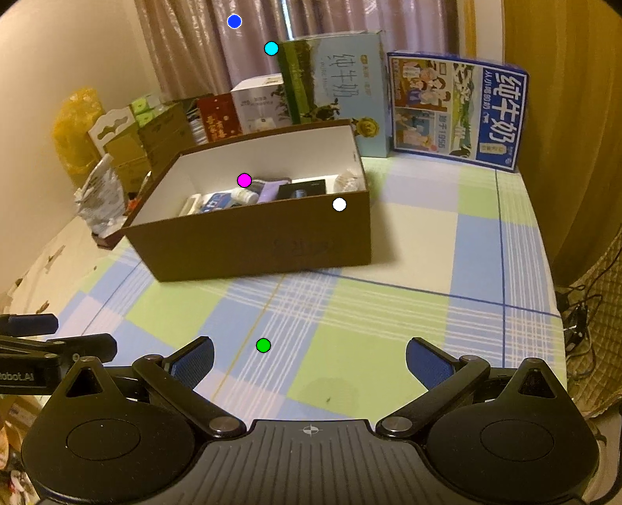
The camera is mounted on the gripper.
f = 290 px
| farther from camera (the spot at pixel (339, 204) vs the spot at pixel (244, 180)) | spot at pixel (244, 180) |
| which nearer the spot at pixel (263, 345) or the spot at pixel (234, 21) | spot at pixel (263, 345) |
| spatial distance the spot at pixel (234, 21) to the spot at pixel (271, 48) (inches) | 11 |
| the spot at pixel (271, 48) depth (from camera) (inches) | 50 |
